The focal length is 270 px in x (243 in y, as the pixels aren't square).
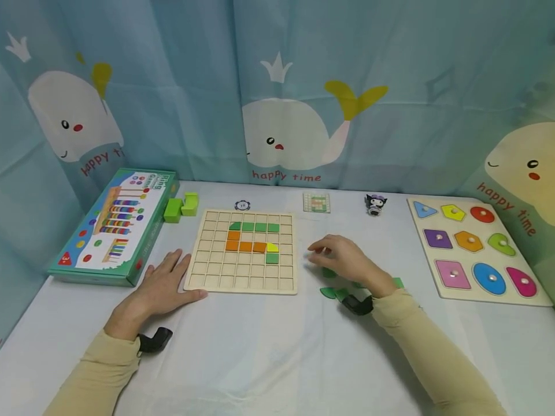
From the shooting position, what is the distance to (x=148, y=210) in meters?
0.603

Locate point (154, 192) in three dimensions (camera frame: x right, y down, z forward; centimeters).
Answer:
(-28.8, -4.0, 63.9)

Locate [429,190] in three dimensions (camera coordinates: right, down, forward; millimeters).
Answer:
(425, -54, 771)

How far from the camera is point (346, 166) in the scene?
0.684 meters

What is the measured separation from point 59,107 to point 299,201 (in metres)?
0.577

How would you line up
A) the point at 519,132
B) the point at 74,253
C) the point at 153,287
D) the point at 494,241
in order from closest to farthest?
the point at 153,287, the point at 74,253, the point at 519,132, the point at 494,241

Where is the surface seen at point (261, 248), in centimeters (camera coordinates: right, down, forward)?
(-3.6, 9.8, 60.4)

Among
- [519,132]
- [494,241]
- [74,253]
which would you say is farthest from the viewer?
[494,241]

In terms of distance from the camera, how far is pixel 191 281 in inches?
21.33

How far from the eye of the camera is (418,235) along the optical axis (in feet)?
2.160

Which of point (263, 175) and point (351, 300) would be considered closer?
point (351, 300)

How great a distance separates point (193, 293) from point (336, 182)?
0.467 m

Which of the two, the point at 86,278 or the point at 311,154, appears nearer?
the point at 86,278

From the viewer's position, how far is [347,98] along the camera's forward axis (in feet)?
1.728

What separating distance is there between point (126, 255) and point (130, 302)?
5.23 inches

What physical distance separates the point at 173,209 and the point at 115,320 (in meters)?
0.301

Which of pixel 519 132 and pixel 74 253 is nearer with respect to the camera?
pixel 74 253

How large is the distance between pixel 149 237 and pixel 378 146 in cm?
55.1

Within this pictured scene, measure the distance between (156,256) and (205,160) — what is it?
275 mm

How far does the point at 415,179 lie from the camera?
0.731 meters

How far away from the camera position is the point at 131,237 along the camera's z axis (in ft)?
1.802

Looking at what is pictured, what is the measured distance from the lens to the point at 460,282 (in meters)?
0.574

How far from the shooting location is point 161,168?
701mm
